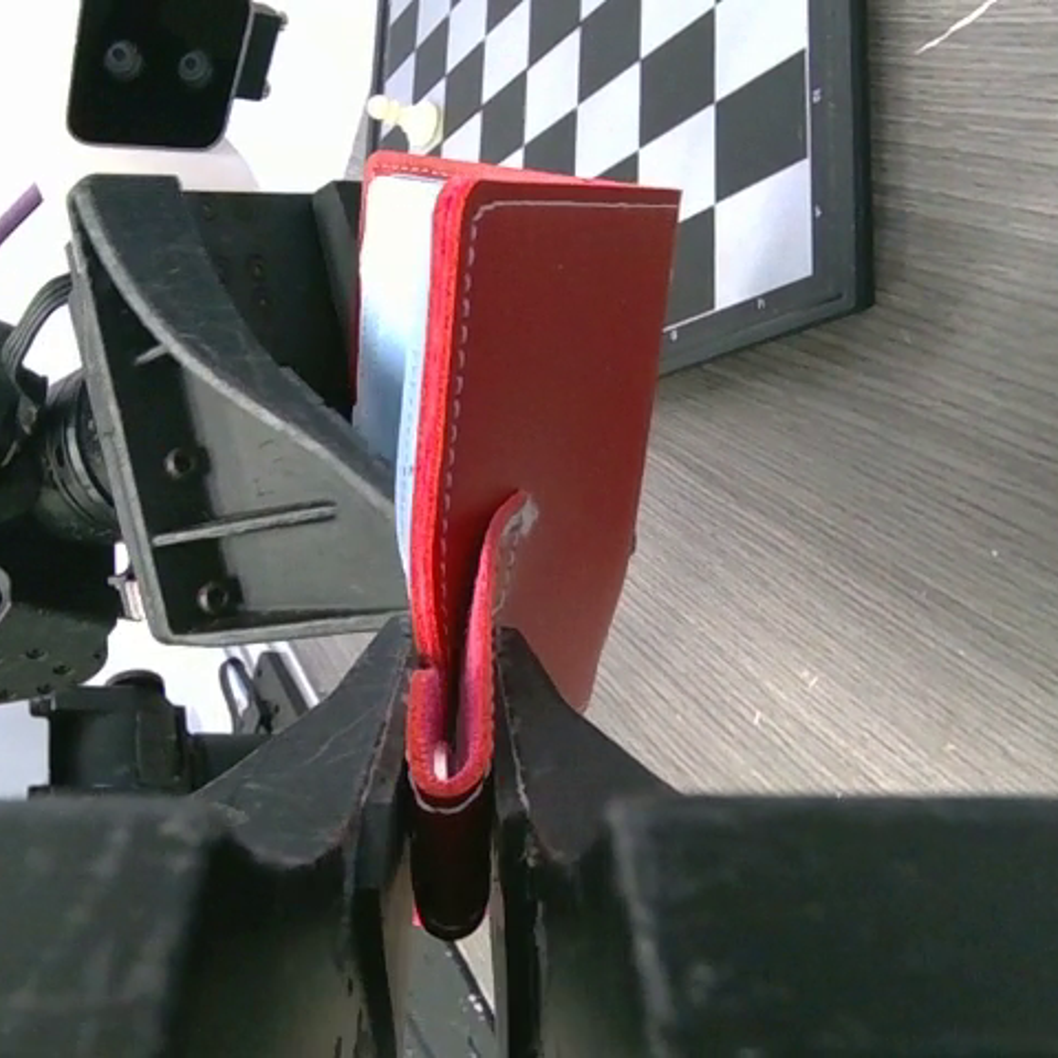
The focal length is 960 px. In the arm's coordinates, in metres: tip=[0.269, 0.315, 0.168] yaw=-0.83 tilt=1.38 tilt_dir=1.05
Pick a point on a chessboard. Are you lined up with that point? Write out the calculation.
Chessboard: pixel (695, 98)
Spot straight below the gripper: (996, 713)
Error right in the picture ≈ -0.047 m
Error up in the picture ≈ 0.205 m
Picture right, in the arm's axes = (cos(yaw), sin(yaw)) = (cos(-0.83), sin(-0.83)) = (0.675, -0.738)
Picture up, in the arm's axes = (-sin(yaw), cos(yaw)) = (0.738, 0.675)
Move = error right · picture right + error up · picture up = -0.047 · (0.675, -0.738) + 0.205 · (0.738, 0.675) = (0.120, 0.173) m
Target = tip + move = (0.269, 0.315) + (0.120, 0.173) = (0.389, 0.488) m
Distance to move = √(0.120² + 0.173²) = 0.211 m
Lined up (within 0.02 m)? 0.211 ≥ 0.02, so no
